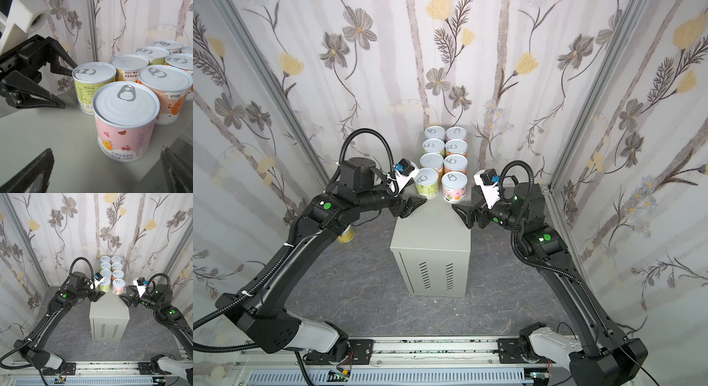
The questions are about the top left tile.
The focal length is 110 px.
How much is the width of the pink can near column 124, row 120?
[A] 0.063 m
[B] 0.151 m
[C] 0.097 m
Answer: [A]
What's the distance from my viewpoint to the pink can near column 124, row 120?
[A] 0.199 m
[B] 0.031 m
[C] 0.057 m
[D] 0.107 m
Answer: [D]
